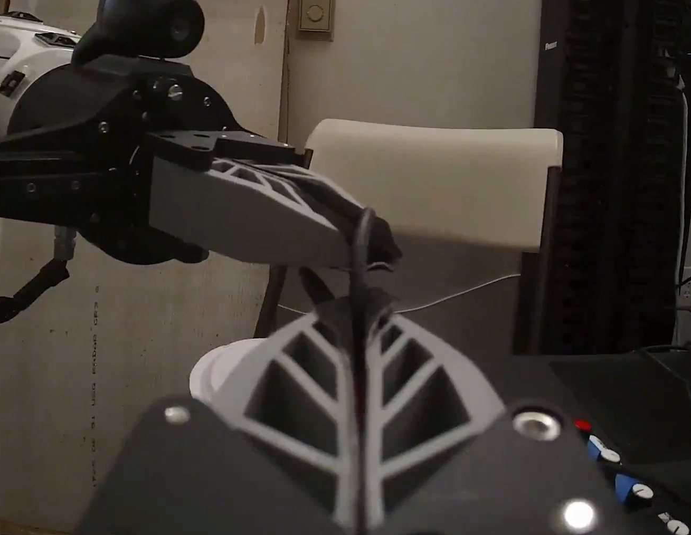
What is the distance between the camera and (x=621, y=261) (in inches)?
43.70

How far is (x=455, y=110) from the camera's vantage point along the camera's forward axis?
3.793 feet

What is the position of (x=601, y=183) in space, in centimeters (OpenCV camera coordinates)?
(56.2, -17.2, 107.8)

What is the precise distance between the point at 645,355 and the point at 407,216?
534 mm

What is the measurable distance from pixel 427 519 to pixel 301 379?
3.5cm

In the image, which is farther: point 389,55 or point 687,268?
point 687,268

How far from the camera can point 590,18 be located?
0.977 m

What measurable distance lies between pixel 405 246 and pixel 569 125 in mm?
465

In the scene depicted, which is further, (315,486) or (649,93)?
(649,93)

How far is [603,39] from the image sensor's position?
991 millimetres

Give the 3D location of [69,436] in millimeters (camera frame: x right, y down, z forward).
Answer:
(-542, 342, 1008)

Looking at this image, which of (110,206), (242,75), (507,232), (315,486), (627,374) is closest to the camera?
(315,486)

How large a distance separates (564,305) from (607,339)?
0.130 meters

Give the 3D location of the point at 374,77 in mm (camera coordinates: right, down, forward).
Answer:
(64, -429, 1121)

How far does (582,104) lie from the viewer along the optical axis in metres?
1.027

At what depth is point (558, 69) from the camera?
1.021 m

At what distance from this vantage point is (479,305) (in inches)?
50.63

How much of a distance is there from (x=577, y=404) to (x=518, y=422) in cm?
33.5

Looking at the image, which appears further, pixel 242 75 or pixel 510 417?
pixel 242 75

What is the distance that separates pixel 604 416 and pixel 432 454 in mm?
338

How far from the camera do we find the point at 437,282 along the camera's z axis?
1.264m

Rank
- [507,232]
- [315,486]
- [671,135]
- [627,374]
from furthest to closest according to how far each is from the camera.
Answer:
[671,135], [507,232], [627,374], [315,486]

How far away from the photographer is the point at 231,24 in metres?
0.981
